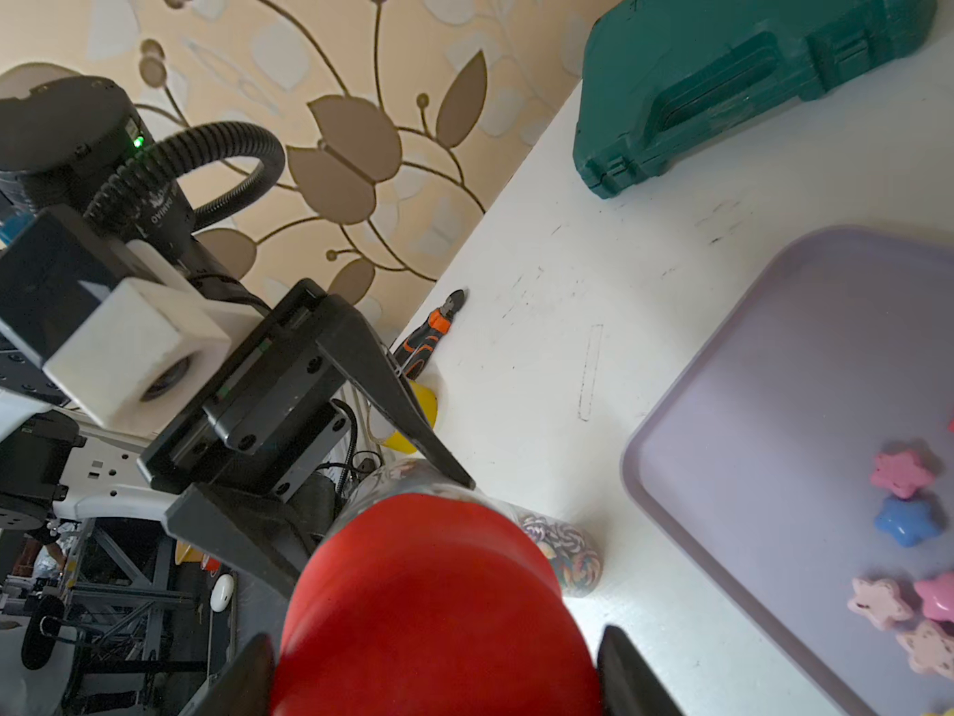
Input: The purple tray at pixel [879, 326], left or right of the fingertips, and how much in inches? No need to be exact.
Output: 11 inches right
Input: remaining gripper advance to the purple tray at pixel [879, 326] in inches? No need to be exact.
Output: 8 inches
